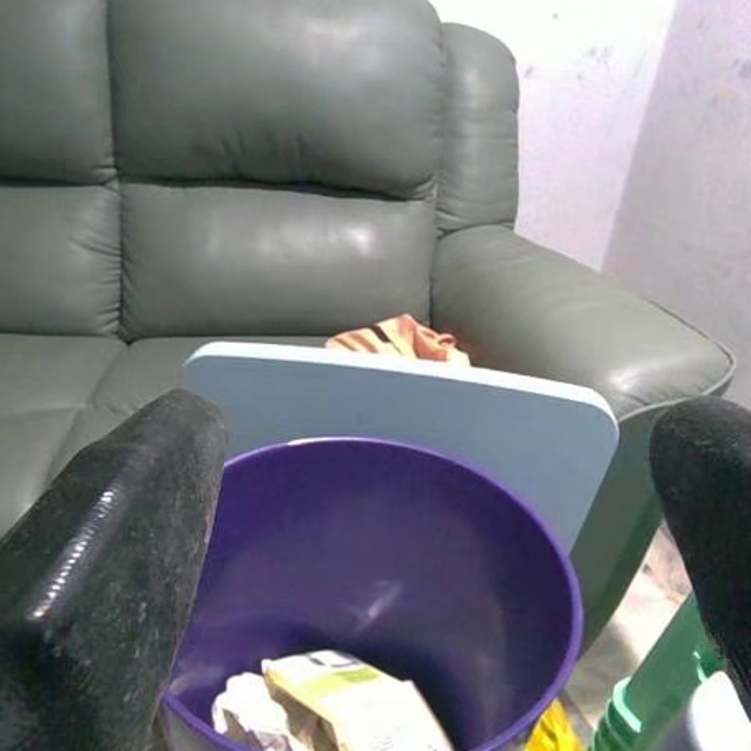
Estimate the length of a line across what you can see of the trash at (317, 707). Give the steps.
Actual size: about 19.1 cm
Opposite edges: (226, 689), (444, 733)
Apparent size = sqrt((444 - 226)^2 + (733 - 689)^2) = 222 px
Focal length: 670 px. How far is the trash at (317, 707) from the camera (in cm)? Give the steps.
Distance = focal length * actual size / apparent size = 670 * 19.1 / 222 = 57.6 cm
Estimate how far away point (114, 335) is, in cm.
103.7
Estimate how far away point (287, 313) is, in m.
1.05
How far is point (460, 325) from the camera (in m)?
1.01
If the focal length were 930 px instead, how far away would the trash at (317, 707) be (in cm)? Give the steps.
Distance = focal length * actual size / apparent size = 930 * 19.1 / 222 = 80.0 cm
